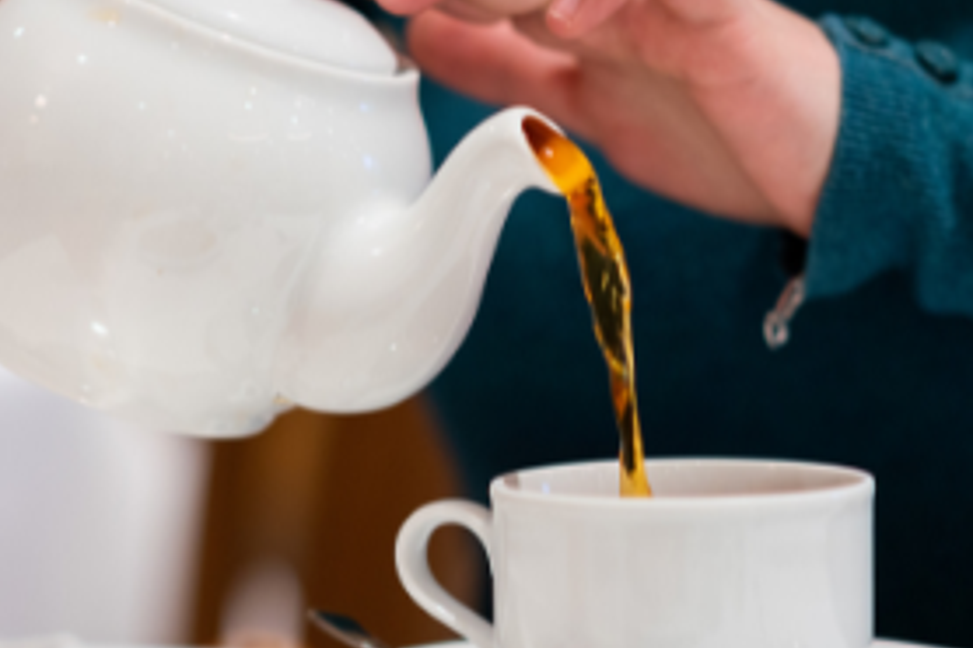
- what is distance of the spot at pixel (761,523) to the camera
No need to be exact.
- 599 mm.
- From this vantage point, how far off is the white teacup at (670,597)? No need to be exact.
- 602 mm.
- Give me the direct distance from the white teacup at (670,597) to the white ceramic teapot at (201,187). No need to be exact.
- 129 mm.
